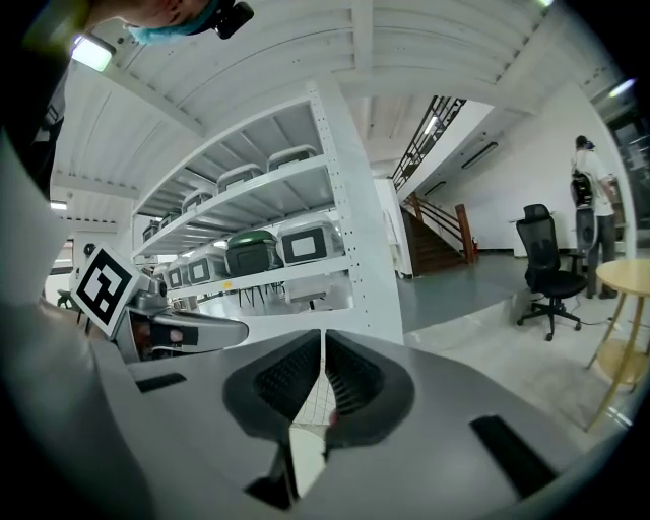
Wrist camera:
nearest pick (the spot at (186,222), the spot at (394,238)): The spot at (186,222)
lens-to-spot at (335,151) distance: 21.6 inches
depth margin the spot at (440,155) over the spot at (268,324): 59.2 inches
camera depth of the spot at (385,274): 38.1 inches
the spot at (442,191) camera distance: 161.9 inches
